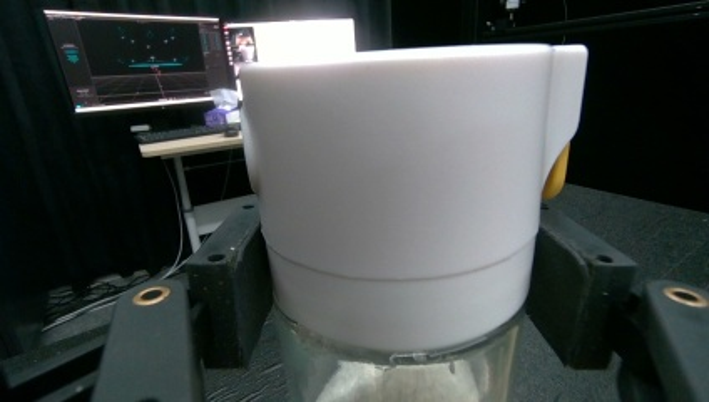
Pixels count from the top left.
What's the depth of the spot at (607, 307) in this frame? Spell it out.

seven centimetres

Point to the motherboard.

not in the image

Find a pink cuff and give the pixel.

can't see any pink cuff

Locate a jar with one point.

(393, 193)

